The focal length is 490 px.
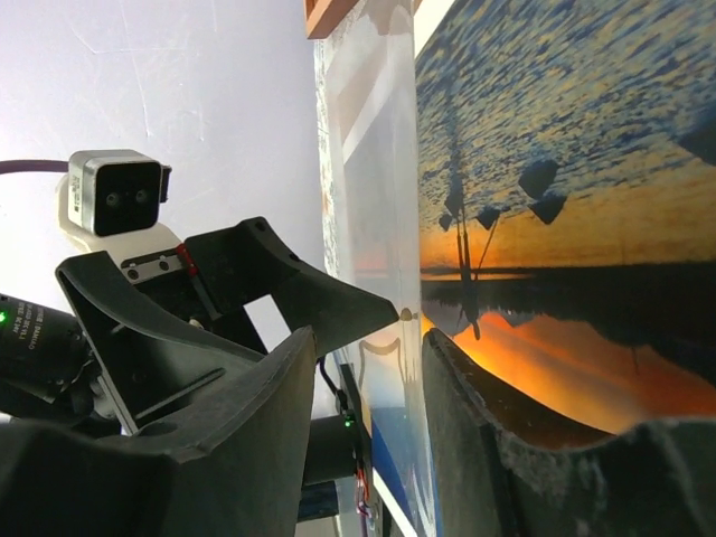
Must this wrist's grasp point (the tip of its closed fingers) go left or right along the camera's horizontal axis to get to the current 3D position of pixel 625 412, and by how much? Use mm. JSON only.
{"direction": "right", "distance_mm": 59}

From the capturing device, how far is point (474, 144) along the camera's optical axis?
17.2cm

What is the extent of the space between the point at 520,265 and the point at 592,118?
0.052m

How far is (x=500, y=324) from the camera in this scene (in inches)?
6.60

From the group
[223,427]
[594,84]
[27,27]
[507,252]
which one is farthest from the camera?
[27,27]

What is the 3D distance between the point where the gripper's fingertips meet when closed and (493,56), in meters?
0.096

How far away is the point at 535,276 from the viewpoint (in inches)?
5.59

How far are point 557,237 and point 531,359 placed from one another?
42 millimetres

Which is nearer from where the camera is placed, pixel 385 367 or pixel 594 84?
pixel 594 84

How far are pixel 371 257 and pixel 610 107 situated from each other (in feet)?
0.879

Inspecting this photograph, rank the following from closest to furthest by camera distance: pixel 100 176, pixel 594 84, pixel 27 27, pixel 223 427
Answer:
pixel 223 427 < pixel 594 84 < pixel 100 176 < pixel 27 27

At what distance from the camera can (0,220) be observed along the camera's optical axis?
627 mm

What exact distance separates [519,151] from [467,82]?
0.044 metres

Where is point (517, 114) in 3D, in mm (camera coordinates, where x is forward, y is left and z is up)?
(142, -47, 45)

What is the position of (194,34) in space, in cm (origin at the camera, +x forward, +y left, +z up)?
(58.8, 19.8, 28.3)

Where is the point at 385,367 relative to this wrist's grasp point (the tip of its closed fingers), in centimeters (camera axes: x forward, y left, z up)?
(20.6, -1.7, -5.3)

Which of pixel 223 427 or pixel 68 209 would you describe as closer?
pixel 223 427

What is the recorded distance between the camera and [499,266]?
16.4 centimetres

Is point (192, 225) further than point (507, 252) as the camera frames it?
Yes

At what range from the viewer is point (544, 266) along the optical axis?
0.137m

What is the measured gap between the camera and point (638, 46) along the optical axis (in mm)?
94

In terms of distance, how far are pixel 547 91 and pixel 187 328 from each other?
6.57 inches

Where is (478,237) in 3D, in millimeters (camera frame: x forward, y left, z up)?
(178, -44, 11)

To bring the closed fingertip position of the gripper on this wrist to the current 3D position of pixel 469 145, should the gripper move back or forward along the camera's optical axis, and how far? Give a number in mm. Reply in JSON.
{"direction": "forward", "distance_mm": 27}

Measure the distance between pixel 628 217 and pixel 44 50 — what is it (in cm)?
67.1

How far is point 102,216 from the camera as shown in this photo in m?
0.263

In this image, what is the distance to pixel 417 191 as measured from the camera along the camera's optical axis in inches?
9.50
